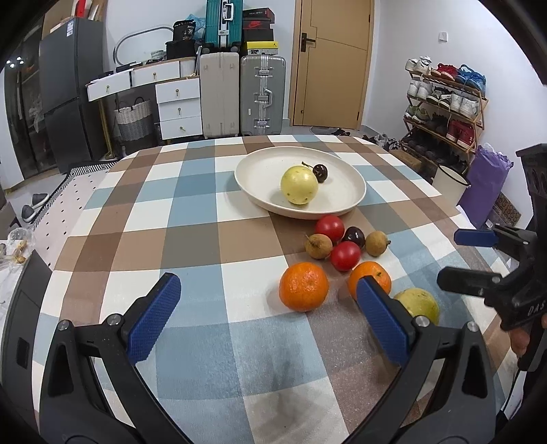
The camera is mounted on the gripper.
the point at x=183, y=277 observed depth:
7.4 in.
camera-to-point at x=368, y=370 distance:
4.8 in.
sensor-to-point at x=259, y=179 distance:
12.9 in.
